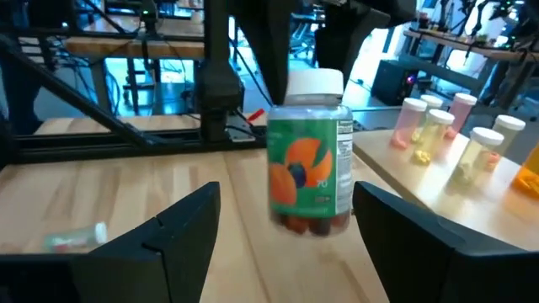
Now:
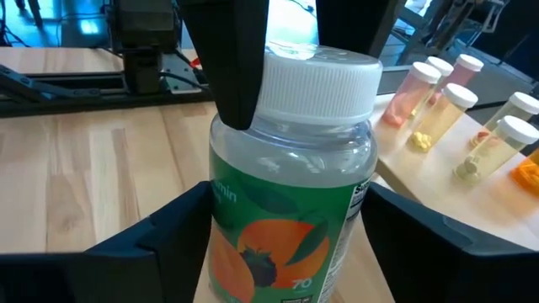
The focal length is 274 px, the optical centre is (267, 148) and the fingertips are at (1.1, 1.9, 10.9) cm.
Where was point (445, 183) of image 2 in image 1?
[443, 186]
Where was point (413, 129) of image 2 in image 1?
[414, 148]
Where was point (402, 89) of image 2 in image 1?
[401, 120]
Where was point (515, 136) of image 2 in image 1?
[483, 140]
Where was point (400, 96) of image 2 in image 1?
[401, 126]
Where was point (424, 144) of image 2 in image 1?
[423, 159]
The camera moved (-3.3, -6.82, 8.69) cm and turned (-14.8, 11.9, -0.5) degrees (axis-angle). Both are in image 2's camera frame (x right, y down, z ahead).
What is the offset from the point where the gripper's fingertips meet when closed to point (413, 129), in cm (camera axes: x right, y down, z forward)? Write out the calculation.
Match in image 1: (414, 148)
Lens distortion: small
With the camera's turn undone = (414, 148) rotated by (14.8, -11.9, 0.5) degrees = (351, 79)
Disparity in x = 351 - 413 = -62 px
Pixels from centre = 351 - 267 = 84 px
Depth = (focal length · move right - pixels from centre · move ahead) / disparity = (274 · (-3.3) - 84 · 8.69) / (-62) = (-904.2 - 729.96) / (-62) = -1634.16 / (-62) = 26.4 cm
Right of the camera = (x - centre x) · depth / focal length = (413 - 267) · 26.4 / 274 = 14.1 cm
Down from the camera = (y - centre y) · depth / focal length = (129 - 148) · 26.4 / 274 = -1.8 cm
From the fingertips = (right, down, depth) - fingertips = (14.1, -1.8, 26.4) - (1.1, 1.9, 10.9) = (13.0, -3.7, 15.5) cm
Would the fingertips close on that exact spot? no
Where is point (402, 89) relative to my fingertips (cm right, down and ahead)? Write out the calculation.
Match in image 1: (401, 120)
Lens distortion: small
With the camera's turn undone = (401, 120) rotated by (14.8, -11.9, 0.5) degrees = (342, 51)
Disparity in x = 342 - 402 = -60 px
Pixels from centre = 342 - 267 = 75 px
Depth = (focal length · move right - pixels from centre · move ahead) / disparity = (274 · (-3.3) - 75 · 8.69) / (-60) = (-904.2 - 651.75) / (-60) = -1555.95 / (-60) = 25.9 cm
Right of the camera ≈ 12.9 cm
Down from the camera ≈ -5.7 cm
From the fingertips = (right, down, depth) - fingertips = (12.9, -5.7, 25.9) - (1.1, 1.9, 10.9) = (11.8, -7.6, 15.0) cm
Would the fingertips close on that exact spot? no
